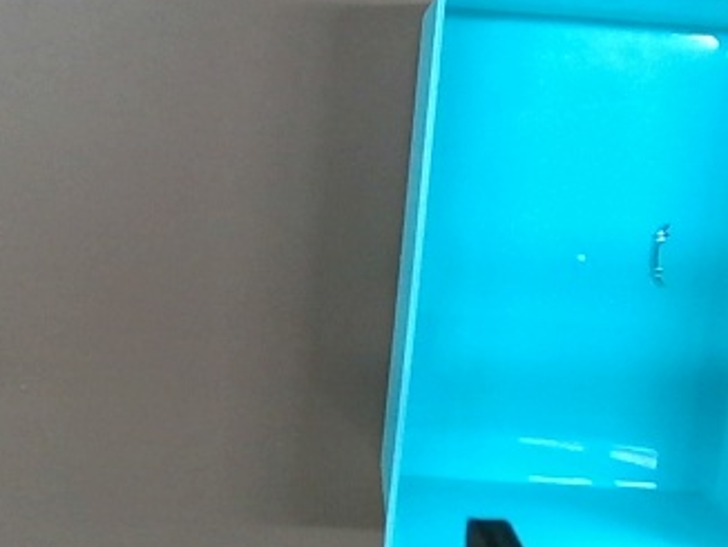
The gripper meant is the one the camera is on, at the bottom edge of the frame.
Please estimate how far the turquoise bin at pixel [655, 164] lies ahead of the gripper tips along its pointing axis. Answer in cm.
37.1cm
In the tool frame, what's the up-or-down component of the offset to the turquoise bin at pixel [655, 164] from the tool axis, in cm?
Up by 5.3cm
